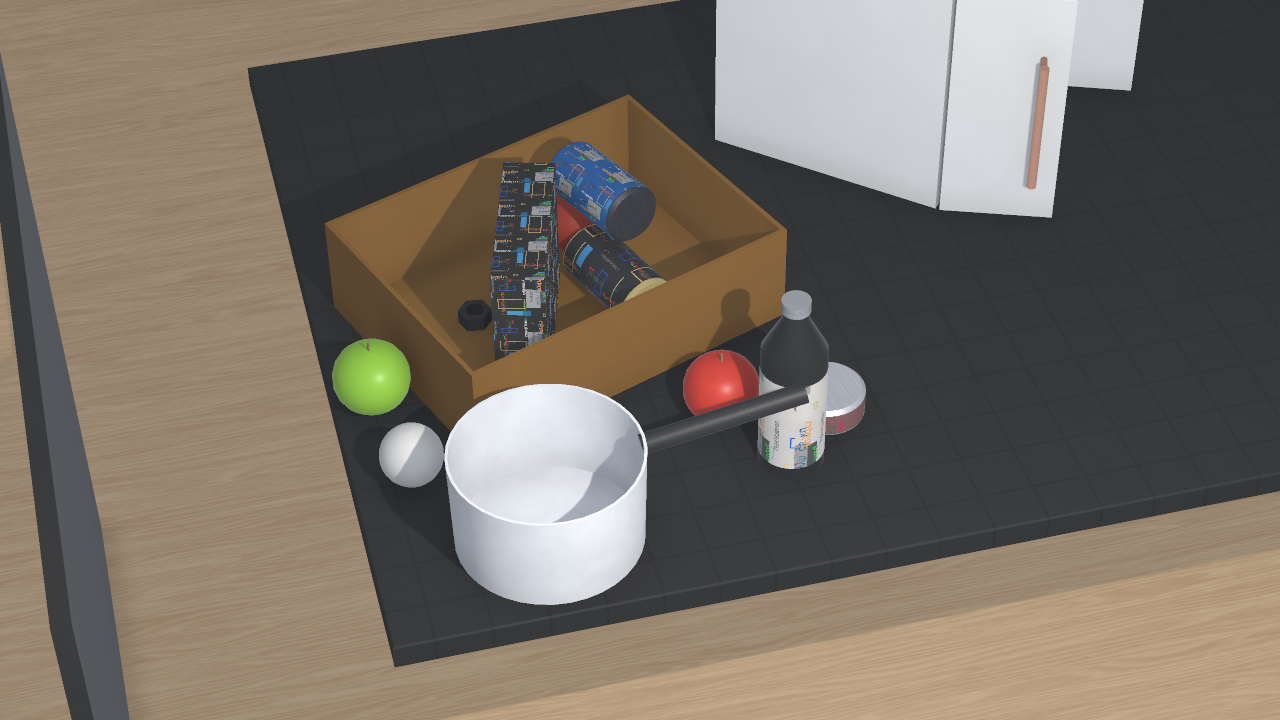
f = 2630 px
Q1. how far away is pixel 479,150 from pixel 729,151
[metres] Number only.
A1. 0.3

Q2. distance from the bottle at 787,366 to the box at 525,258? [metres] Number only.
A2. 0.3

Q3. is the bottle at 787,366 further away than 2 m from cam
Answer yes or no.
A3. yes

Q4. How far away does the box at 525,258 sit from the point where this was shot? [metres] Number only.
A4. 2.7

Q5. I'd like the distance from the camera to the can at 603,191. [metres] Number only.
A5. 2.8

